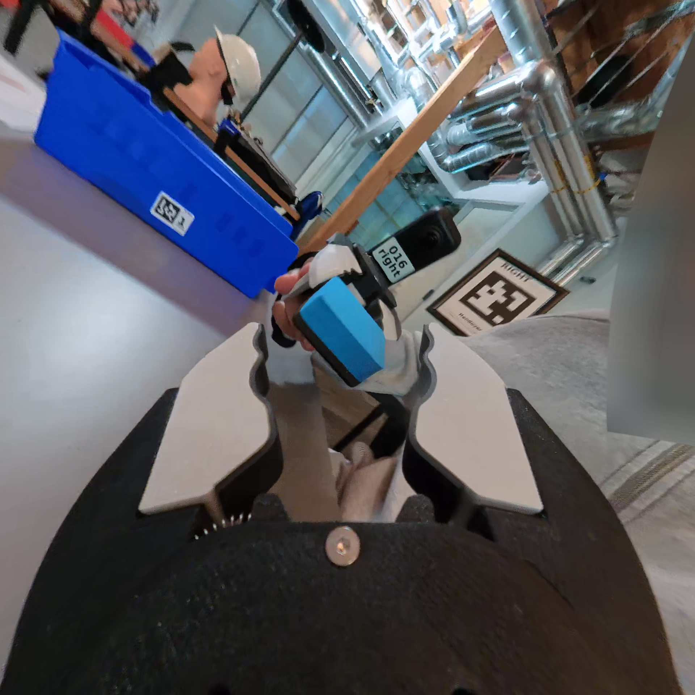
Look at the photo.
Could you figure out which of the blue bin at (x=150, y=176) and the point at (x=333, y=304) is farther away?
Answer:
The blue bin at (x=150, y=176).
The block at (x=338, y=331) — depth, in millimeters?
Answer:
About 141 millimeters.
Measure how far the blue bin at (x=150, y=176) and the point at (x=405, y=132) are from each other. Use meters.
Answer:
About 2.884 meters.
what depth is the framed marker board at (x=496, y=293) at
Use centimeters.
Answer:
About 87.4 centimeters.
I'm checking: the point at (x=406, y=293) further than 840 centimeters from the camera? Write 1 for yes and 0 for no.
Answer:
0
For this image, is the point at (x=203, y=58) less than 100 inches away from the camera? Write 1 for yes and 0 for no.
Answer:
1
